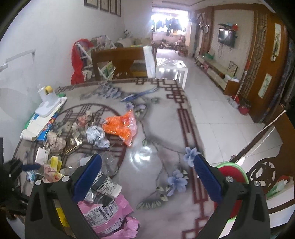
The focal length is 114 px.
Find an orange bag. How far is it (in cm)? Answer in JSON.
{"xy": [122, 127], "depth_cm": 32.9}
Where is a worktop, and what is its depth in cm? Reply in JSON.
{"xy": [156, 129], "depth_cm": 36.9}
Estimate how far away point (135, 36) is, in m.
2.67
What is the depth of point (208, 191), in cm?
7.2
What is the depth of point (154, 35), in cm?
392.4
